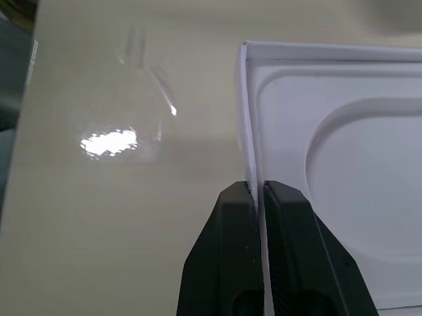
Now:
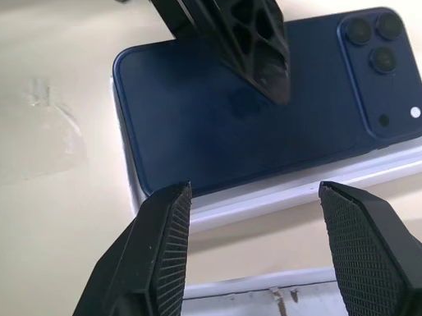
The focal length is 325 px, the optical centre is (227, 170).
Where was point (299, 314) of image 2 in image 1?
out of view
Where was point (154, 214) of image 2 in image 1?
on the gripper
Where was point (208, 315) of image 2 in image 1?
out of view
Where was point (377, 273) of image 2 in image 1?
on the gripper
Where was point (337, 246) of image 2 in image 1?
on the gripper
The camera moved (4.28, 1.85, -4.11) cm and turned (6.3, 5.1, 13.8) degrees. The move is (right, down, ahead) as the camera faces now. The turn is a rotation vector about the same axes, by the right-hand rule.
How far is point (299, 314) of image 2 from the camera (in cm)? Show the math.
In image 1: out of view, so can't triangulate
Estimated depth ≈ 13.7 cm
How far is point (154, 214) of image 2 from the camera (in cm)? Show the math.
In image 1: it moves with the camera, so can't triangulate
Estimated depth ≈ 7.5 cm
